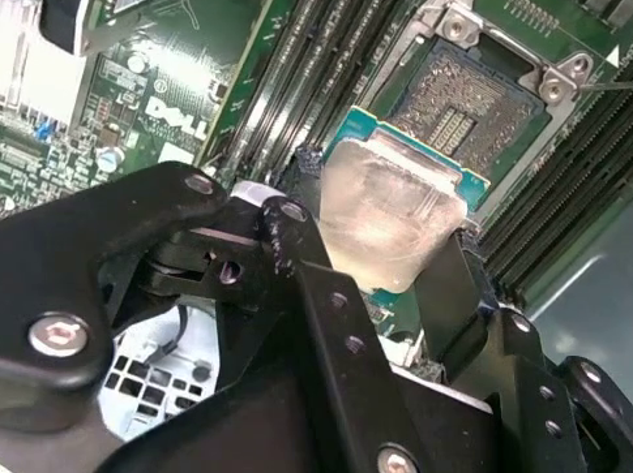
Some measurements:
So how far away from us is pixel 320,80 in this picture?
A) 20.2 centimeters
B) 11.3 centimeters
A
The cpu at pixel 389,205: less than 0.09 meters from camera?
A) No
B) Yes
A
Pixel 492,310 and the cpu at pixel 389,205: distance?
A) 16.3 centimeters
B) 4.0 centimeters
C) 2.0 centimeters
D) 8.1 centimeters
B
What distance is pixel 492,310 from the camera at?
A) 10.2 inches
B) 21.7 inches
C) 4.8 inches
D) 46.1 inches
C
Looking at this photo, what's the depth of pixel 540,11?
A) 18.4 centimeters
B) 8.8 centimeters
A
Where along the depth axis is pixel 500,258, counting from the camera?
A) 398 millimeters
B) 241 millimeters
B
